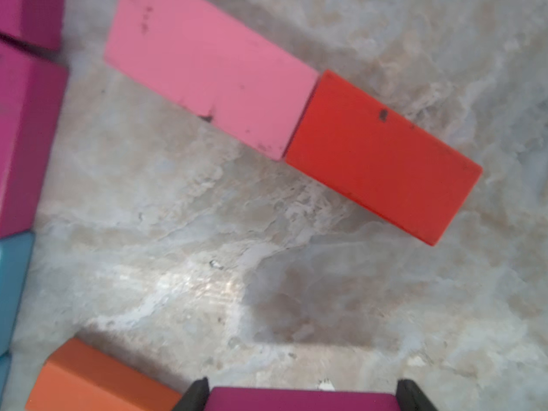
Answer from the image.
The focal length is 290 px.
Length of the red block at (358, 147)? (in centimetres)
6.2 centimetres
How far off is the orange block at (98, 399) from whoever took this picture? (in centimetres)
12.3 centimetres
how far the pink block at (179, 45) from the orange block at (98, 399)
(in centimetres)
13.4 centimetres
